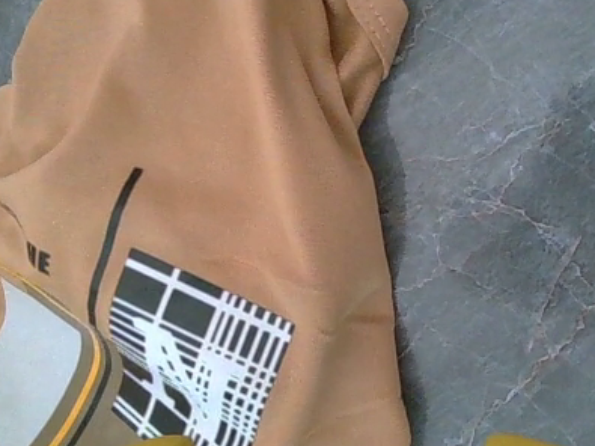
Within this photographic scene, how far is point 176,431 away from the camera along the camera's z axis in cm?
20.1

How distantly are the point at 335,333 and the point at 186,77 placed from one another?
3.43 inches

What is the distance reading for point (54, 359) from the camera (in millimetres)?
222

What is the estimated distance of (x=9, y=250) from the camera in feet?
0.709

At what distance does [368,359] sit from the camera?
178 millimetres

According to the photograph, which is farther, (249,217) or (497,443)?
(249,217)

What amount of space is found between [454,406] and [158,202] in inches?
4.35

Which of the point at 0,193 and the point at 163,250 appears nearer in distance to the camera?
the point at 163,250

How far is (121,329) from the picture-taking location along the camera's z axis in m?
0.186

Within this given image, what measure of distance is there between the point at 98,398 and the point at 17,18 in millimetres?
150

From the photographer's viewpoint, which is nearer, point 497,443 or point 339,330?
point 497,443

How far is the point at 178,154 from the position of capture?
0.179m

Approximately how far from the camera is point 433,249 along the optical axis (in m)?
0.176

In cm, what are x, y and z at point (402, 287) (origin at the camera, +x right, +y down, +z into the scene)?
(3.3, 2.0, 18.2)

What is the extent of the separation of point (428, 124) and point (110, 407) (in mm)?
148

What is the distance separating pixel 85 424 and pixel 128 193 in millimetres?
94

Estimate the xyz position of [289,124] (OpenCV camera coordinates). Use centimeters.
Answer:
(-0.2, -2.7, 16.3)

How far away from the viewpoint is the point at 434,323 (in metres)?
0.179

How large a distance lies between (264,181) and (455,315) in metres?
0.070

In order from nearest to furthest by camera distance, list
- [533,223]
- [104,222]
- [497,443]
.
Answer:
[497,443] → [533,223] → [104,222]

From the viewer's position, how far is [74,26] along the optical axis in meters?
0.195

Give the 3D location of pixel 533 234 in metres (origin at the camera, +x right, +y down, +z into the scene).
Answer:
(0.067, 0.003, 0.162)

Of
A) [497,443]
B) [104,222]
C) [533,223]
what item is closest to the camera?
[497,443]
